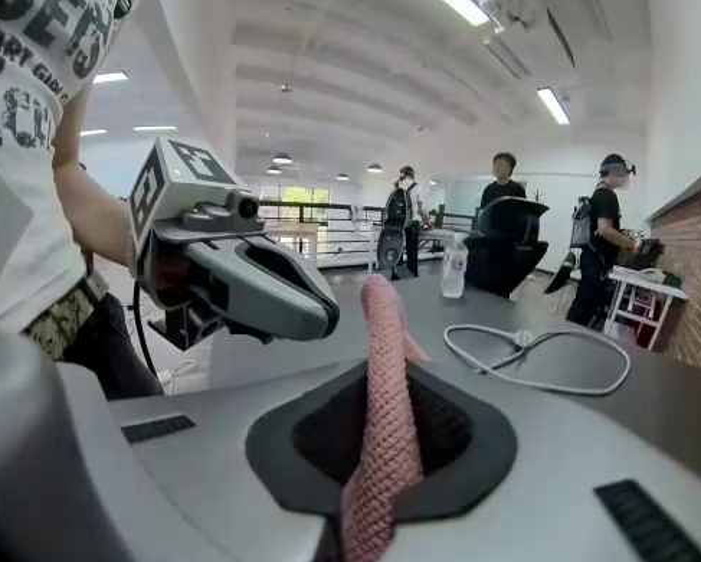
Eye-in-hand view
estimated depth of point (393, 100) (cm) ... 353.9
deeper object, point (245, 226) vs point (497, 353) ... point (497, 353)
point (252, 203) z-depth (cm) ... 17.7
point (350, 54) depth from viewpoint (cm) ... 224.3
point (557, 232) camera range (cm) ... 318.3
distance between point (350, 313) and point (252, 203) (cm) ... 40.1
